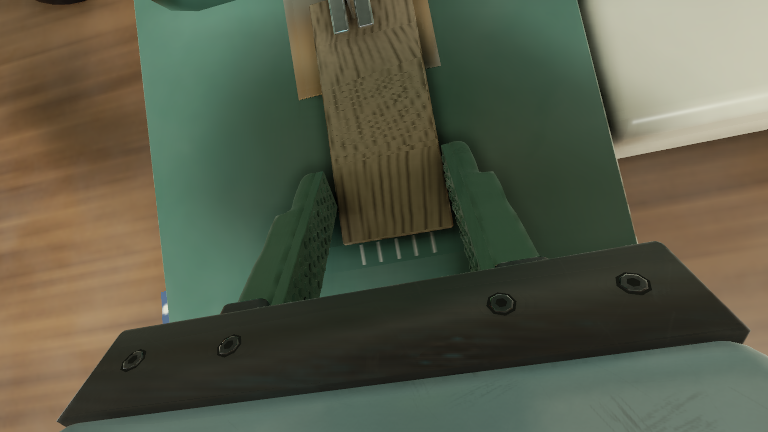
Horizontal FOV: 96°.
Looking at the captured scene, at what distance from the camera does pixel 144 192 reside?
0.264m

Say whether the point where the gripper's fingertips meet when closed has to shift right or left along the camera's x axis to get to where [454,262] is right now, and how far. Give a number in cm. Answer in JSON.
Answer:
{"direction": "right", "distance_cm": 3.0}

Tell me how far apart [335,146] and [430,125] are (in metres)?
0.045

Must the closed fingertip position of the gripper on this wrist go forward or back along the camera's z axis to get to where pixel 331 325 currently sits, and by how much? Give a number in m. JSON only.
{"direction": "back", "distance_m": 0.089}

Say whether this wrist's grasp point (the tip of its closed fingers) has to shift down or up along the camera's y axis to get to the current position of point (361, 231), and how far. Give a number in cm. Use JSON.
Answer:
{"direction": "down", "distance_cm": 2.4}

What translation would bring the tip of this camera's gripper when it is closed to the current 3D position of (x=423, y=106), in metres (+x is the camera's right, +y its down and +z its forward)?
(0.017, -0.033, 0.005)

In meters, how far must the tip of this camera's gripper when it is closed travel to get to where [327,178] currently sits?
0.031

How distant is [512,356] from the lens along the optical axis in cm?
5.1

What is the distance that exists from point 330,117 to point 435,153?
5.3 cm

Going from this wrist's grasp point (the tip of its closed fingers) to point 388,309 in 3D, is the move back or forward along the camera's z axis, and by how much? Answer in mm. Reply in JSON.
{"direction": "back", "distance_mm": 89}

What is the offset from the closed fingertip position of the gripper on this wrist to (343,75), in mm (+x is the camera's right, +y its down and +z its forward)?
(-20, -50, 12)

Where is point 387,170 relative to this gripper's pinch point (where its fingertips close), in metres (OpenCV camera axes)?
(0.001, -0.004, 0.004)

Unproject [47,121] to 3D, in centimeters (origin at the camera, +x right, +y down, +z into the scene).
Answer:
(-27.4, -7.7, 28.1)

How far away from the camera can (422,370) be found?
52 millimetres

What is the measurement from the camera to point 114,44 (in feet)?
0.911

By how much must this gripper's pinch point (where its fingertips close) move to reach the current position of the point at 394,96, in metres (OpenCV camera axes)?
(0.004, -0.038, 0.008)

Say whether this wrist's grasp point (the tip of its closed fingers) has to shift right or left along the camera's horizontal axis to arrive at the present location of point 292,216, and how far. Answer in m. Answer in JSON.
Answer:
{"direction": "left", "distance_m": 0.033}

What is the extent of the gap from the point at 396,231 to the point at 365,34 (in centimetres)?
9.5

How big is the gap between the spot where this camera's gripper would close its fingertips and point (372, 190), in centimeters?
0.9

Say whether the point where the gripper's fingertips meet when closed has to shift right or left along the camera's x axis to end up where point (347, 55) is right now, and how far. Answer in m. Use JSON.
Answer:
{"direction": "left", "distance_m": 0.018}
